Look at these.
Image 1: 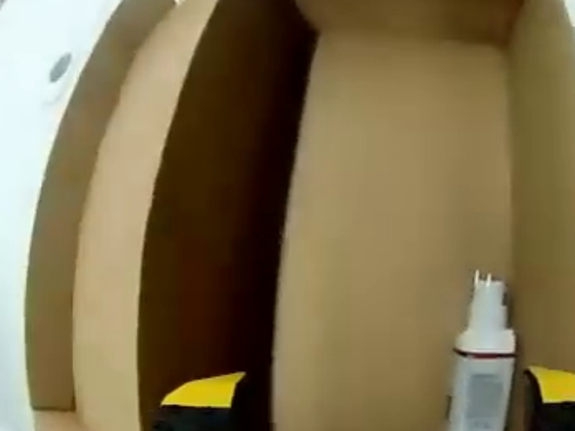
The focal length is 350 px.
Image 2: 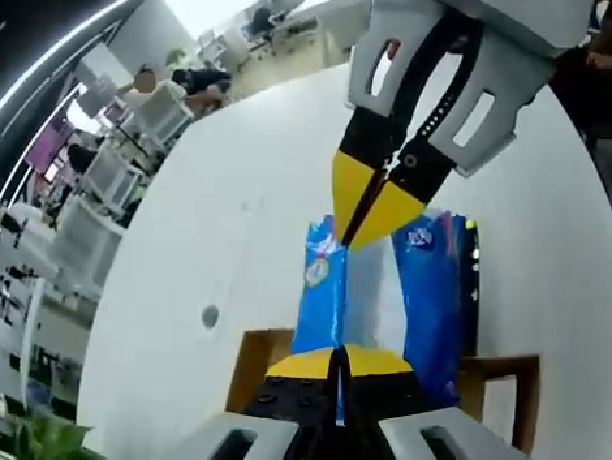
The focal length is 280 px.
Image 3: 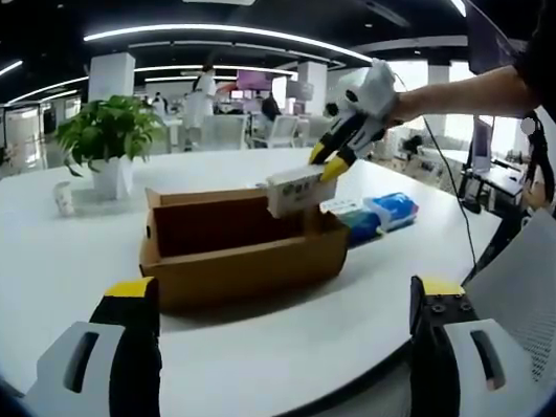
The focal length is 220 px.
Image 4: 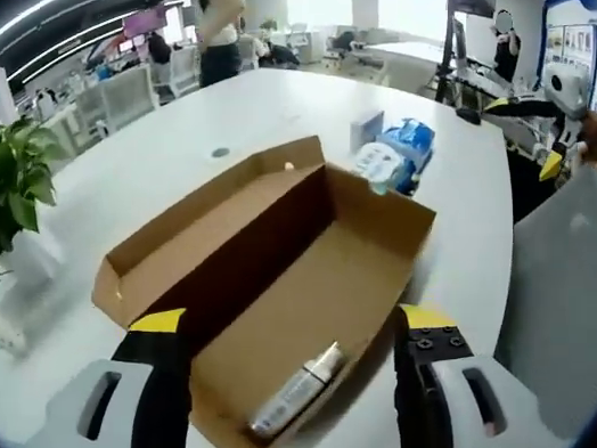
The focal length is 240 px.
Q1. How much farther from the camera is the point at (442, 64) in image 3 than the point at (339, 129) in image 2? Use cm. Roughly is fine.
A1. 268

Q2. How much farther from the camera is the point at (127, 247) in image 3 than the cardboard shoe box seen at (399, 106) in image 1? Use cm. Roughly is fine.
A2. 17

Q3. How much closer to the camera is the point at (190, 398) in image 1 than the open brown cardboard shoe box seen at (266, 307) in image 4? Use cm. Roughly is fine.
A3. 17

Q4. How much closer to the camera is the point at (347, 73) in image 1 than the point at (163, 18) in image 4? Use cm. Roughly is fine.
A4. 168

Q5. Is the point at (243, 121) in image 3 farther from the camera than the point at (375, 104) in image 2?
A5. Yes.

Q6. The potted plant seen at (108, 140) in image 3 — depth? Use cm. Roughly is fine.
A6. 44

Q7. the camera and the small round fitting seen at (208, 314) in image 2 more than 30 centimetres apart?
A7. Yes.

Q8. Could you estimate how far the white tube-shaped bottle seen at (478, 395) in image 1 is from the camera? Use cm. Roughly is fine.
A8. 13

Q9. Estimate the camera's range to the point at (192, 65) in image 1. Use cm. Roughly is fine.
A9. 13

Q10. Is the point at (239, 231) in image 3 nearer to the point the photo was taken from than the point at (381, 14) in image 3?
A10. Yes.

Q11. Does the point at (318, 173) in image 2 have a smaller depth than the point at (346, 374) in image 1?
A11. No.

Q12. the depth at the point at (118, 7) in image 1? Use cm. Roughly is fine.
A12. 22

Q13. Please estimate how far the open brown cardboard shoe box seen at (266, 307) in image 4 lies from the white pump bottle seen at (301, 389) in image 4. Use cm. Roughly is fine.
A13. 11

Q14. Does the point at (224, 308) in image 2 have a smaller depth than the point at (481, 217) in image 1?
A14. No.

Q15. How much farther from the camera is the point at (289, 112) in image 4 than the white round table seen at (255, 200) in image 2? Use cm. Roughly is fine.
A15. 11

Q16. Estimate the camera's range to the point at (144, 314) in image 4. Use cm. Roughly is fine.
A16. 17

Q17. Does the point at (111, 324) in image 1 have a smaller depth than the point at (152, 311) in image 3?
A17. No.

